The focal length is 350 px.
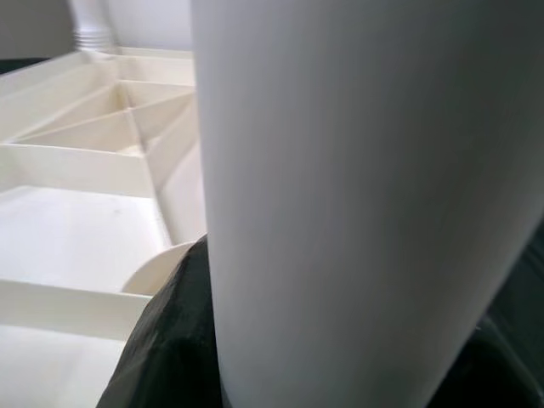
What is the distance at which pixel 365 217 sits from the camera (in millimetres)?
47

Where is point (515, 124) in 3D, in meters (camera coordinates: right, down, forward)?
(0.029, -0.009, 0.041)

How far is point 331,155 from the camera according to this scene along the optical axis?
4.6 centimetres

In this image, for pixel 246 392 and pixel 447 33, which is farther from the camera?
pixel 246 392

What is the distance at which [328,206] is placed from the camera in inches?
1.89

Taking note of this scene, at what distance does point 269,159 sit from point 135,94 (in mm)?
375

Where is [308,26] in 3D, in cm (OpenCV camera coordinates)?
(0.4, -2.0, 3.9)

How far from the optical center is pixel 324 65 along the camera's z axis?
4.2 cm

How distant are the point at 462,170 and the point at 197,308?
45mm

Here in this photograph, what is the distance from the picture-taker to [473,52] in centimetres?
3.8

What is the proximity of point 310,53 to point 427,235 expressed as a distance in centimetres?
2.9

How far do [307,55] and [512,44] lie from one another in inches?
0.88

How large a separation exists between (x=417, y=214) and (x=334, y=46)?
0.024m

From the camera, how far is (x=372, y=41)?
3.8cm

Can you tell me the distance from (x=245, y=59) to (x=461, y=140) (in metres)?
0.029

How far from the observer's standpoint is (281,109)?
0.045 m

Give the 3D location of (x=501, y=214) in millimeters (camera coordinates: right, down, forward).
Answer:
(32, 2, 49)

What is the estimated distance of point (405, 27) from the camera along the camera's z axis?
3.7cm

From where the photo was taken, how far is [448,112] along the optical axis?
0.041 m
